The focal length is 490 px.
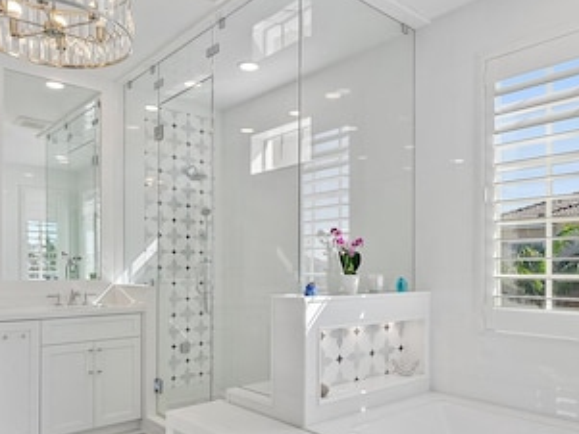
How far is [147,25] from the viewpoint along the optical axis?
10.7 feet

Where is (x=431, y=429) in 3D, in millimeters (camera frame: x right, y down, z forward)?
(739, 1116, 2462)

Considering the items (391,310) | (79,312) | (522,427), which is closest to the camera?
(522,427)

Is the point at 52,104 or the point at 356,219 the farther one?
the point at 52,104

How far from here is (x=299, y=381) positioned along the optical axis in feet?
7.48

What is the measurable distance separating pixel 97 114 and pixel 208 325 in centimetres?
200

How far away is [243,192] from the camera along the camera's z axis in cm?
303

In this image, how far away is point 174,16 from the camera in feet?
10.4

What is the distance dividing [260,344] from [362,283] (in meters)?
0.70

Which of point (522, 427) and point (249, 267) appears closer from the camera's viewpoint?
point (522, 427)

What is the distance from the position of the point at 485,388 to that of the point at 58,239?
3112 millimetres

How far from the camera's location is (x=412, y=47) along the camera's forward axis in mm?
3223

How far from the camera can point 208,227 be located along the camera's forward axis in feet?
10.8

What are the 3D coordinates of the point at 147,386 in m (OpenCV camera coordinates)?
(-1.07, 1.29, 3.54)

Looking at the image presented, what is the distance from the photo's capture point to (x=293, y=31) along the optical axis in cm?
272

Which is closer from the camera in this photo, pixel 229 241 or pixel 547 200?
pixel 547 200

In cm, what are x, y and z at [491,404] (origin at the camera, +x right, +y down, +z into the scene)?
(108, 102, 257)

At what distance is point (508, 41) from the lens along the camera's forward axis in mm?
2770

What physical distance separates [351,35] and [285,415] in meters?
2.11

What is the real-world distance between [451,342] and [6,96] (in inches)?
135

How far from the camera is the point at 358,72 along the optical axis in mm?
2985

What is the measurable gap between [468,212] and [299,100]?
1.12m

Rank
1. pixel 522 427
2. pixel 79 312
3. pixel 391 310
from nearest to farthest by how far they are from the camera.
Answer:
pixel 522 427
pixel 391 310
pixel 79 312
